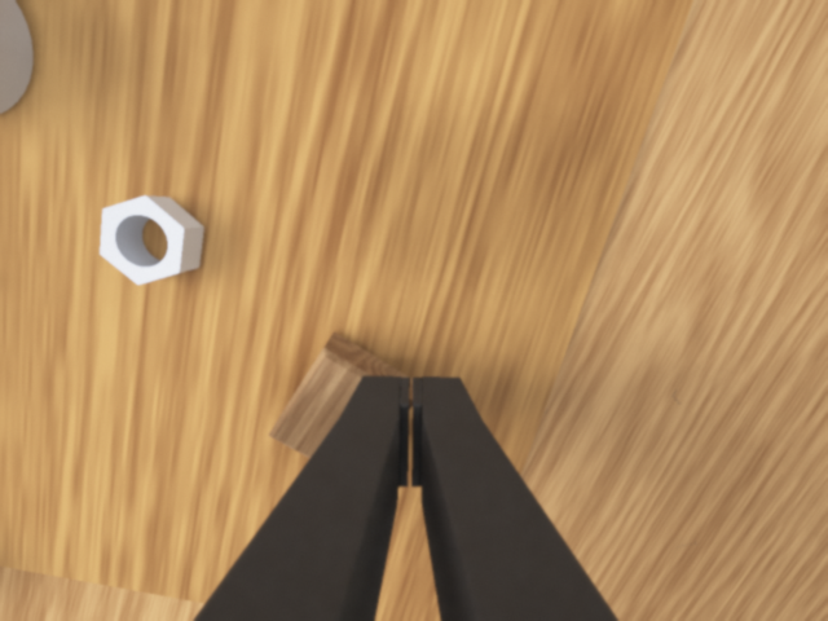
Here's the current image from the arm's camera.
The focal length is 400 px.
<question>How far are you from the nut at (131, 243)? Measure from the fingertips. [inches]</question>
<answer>3.3 in</answer>
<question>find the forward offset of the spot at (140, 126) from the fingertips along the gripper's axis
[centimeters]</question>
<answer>1.6 cm</answer>
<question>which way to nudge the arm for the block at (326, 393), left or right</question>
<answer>left</answer>
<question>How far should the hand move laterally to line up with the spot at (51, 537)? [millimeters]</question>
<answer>117 mm left</answer>
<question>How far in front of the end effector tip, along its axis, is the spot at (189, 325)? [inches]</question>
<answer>0.6 in</answer>
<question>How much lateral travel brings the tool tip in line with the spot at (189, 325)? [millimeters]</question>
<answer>63 mm left</answer>
